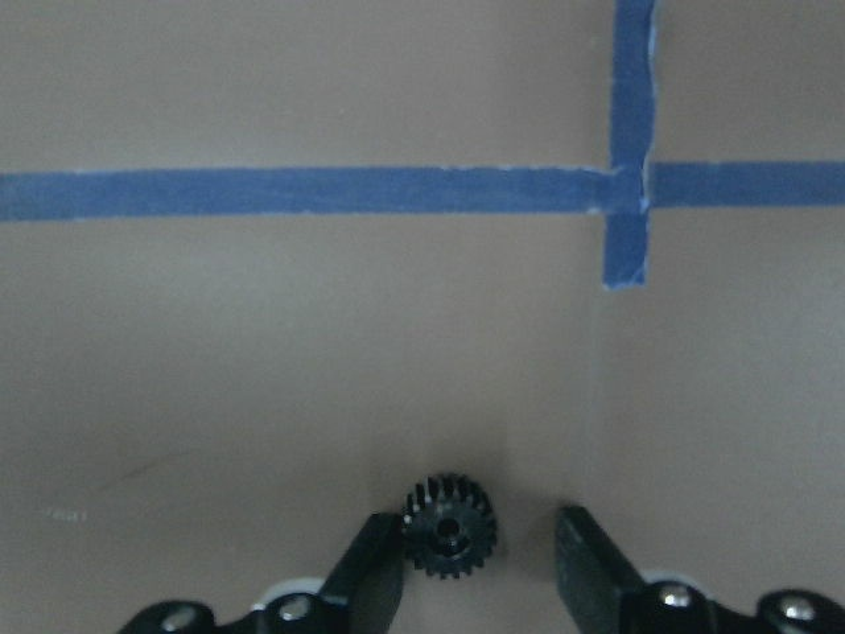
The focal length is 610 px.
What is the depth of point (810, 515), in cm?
15.4
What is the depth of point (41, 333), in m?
0.14
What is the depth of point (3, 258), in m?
0.13
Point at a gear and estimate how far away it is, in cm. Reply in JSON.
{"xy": [446, 514], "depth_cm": 13.7}
